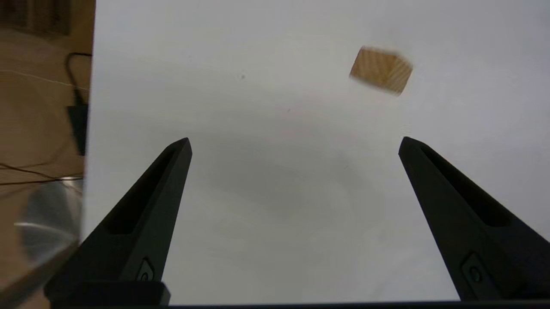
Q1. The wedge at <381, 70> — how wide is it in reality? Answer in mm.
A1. The wedge at <381, 70>: about 31 mm.

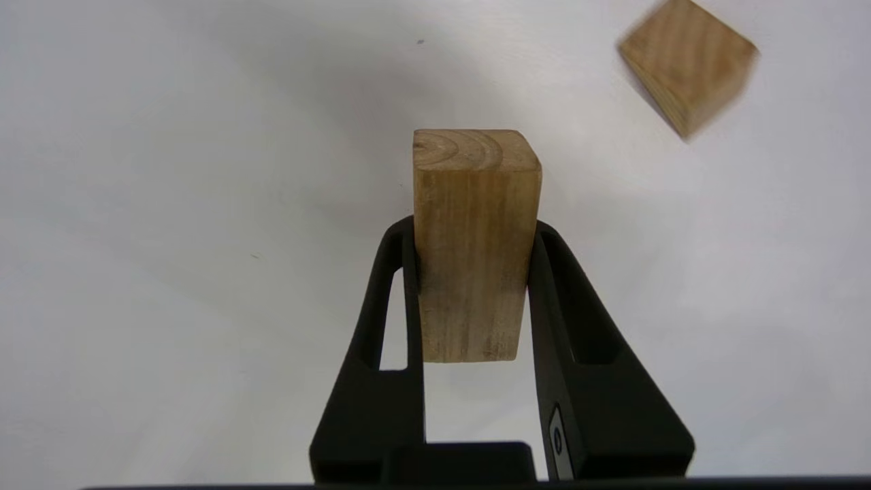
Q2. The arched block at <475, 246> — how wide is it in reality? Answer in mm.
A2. The arched block at <475, 246>: about 29 mm.

